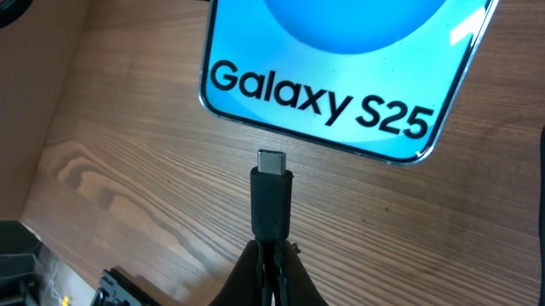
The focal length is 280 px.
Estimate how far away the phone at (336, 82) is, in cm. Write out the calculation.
Actual size ≈ 7.0 cm
Opposite edges: (200, 82), (461, 82)
Apparent size = 461 - 200 = 261 px
Distance = focal length × actual size / apparent size = 280 × 7.0 / 261 = 7.5 cm
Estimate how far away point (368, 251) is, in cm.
30.3
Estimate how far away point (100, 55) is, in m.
0.649
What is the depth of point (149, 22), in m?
0.582
